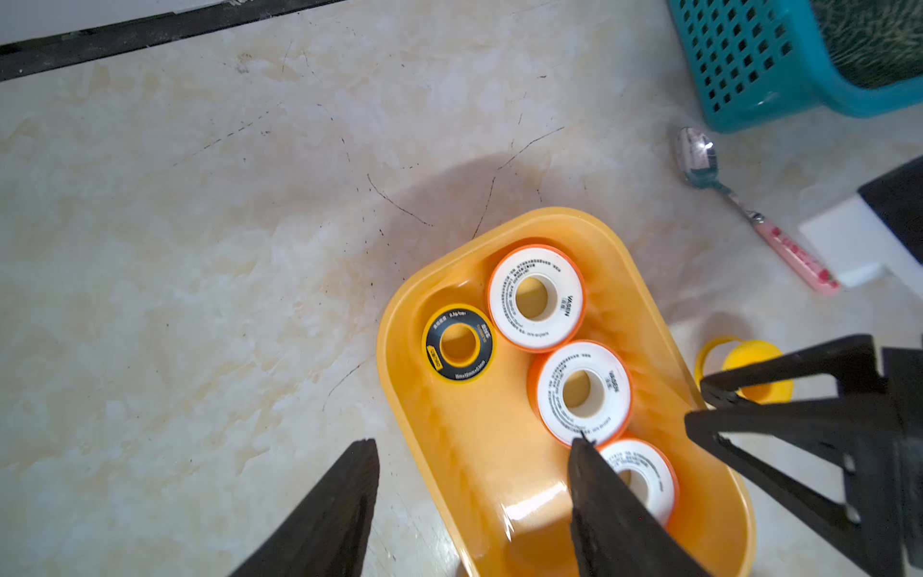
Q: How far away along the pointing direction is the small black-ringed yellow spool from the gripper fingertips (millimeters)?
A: 131 millimeters
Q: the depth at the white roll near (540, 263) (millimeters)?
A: 230 millimeters
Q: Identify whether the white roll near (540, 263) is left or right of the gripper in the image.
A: right
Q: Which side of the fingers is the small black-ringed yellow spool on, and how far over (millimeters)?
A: left: 3 millimeters
